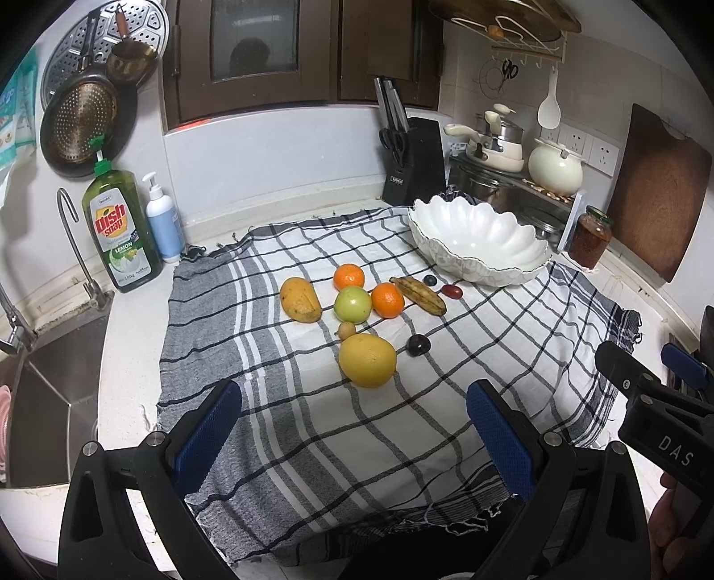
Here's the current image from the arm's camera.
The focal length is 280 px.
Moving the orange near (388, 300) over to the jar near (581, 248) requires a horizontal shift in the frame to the right.
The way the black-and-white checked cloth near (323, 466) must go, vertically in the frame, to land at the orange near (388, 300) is up.
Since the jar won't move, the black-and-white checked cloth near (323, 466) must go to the right in the image to meet it.
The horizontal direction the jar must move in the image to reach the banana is left.
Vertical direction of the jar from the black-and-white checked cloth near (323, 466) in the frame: up
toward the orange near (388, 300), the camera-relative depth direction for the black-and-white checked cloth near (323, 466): farther
